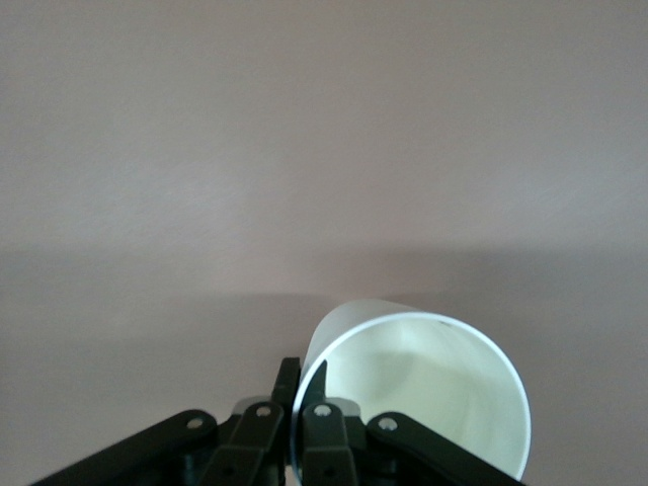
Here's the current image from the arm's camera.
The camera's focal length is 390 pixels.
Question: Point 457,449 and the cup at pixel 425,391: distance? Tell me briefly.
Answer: roughly 10.3 cm

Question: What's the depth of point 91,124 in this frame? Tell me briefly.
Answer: Estimated at 24.7 cm.

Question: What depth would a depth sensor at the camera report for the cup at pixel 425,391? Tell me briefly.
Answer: Its depth is about 19.9 cm.

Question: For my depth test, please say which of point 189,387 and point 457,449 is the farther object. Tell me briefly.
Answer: Point 189,387 is further away.

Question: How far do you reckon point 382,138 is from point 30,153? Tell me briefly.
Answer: About 22.4 cm.

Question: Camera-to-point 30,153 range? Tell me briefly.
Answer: Estimated at 24.8 cm.

